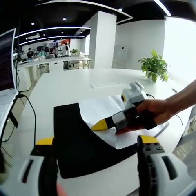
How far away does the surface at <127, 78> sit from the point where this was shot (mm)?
roughly 851 mm
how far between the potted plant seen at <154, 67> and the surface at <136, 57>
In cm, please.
roughly 230.7 cm
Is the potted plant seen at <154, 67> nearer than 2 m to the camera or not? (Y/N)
Y
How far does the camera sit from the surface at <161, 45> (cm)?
roughly 166.7 cm
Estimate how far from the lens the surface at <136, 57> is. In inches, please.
roughly 102.2 in
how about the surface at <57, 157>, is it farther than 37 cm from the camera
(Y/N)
N
